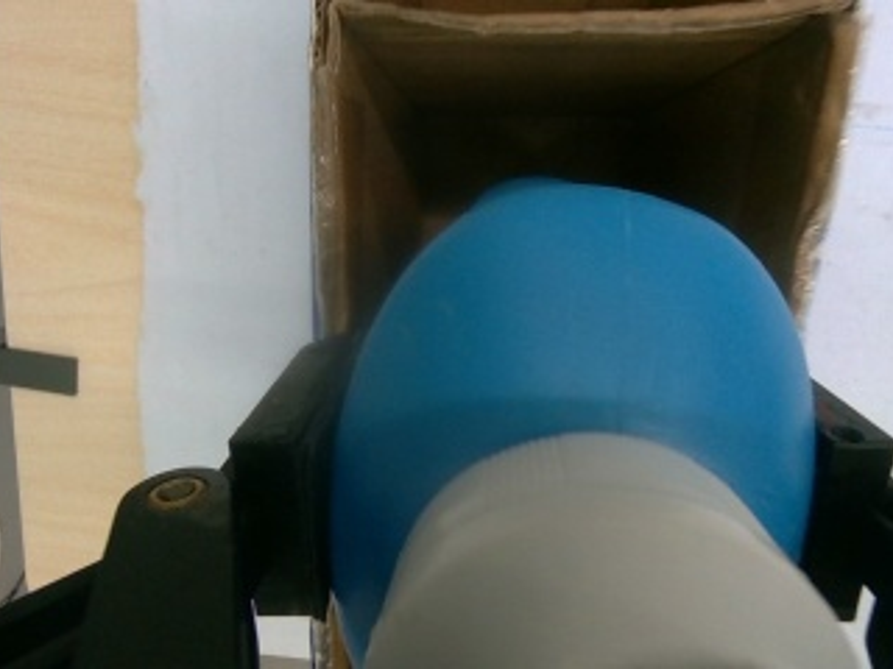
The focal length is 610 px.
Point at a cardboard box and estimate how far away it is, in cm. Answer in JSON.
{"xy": [445, 59], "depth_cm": 14.2}
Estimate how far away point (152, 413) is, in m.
0.31
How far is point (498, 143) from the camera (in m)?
0.27
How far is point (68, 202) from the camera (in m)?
0.30
